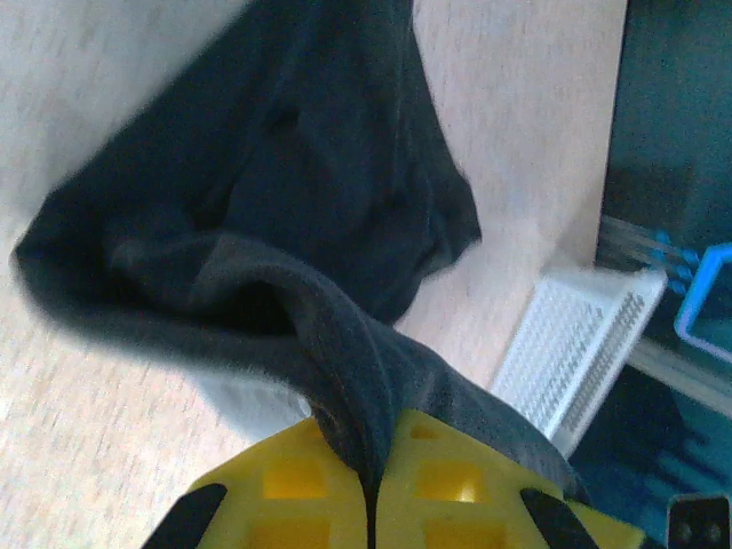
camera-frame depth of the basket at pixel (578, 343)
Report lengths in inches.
20.5 inches

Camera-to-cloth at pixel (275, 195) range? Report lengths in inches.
9.1 inches

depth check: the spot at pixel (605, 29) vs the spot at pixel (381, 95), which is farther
the spot at pixel (605, 29)

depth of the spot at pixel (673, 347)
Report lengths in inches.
29.6 inches

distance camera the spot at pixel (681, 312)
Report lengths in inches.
26.8 inches

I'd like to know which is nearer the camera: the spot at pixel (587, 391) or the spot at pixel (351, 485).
the spot at pixel (351, 485)

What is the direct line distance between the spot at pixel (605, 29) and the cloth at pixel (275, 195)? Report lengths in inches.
14.9 inches

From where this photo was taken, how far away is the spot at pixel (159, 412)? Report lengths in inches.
9.7 inches

